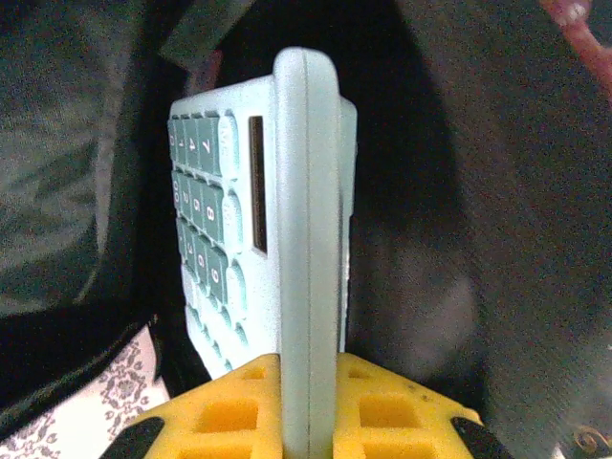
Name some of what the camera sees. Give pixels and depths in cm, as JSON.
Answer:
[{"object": "pale blue calculator", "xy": [306, 191], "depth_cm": 5.8}]

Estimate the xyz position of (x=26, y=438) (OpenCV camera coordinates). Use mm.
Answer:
(-398, 291, 530)

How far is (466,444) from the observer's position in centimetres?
5.6

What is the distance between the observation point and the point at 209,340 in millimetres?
161

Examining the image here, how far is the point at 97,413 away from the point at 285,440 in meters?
0.669

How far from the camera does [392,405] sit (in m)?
0.071

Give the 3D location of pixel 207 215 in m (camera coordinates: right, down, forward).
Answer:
(-0.035, -0.006, 0.133)

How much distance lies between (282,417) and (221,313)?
0.080 meters

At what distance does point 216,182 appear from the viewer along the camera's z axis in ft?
0.402

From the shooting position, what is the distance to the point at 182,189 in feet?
0.551

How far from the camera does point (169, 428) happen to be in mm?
61

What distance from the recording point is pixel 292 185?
57 millimetres

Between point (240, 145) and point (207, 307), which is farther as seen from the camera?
point (207, 307)

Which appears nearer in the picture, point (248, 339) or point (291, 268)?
point (291, 268)

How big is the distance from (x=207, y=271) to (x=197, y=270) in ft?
0.066

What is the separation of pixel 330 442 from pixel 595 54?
0.189 m

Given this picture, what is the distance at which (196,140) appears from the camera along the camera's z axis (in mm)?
136
